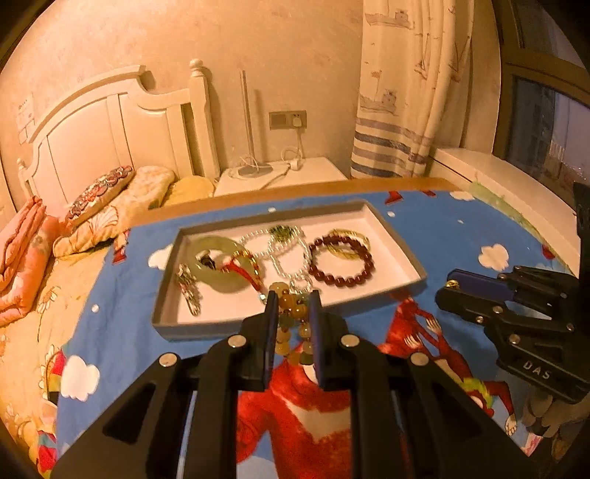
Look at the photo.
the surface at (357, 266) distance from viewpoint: 10.8 in
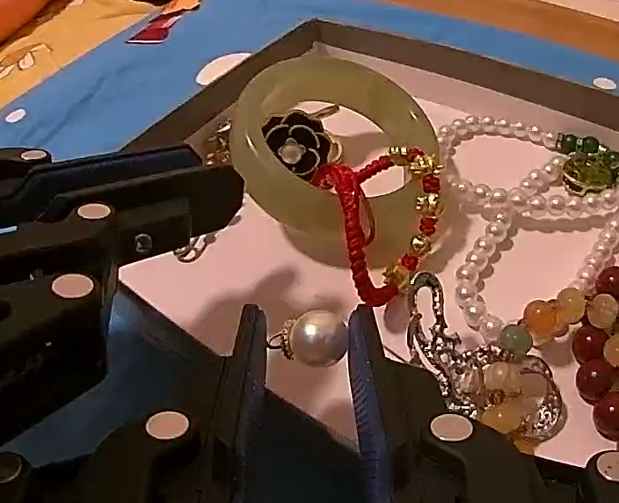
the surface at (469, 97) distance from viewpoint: 9.2 in
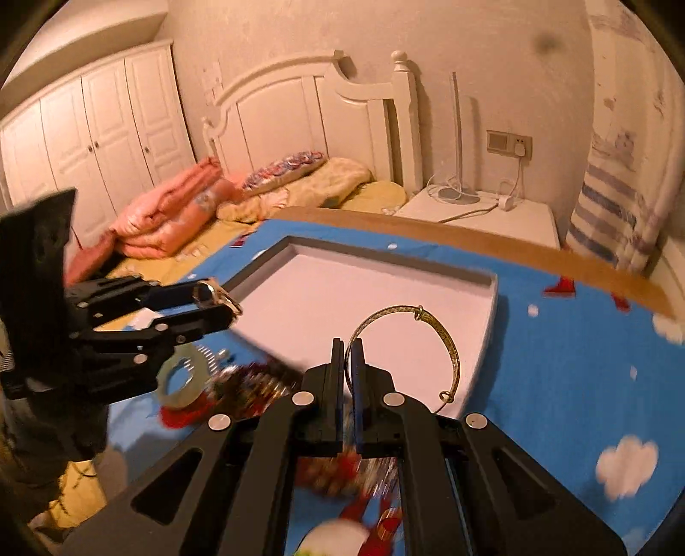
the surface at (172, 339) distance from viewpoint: 4.8 in
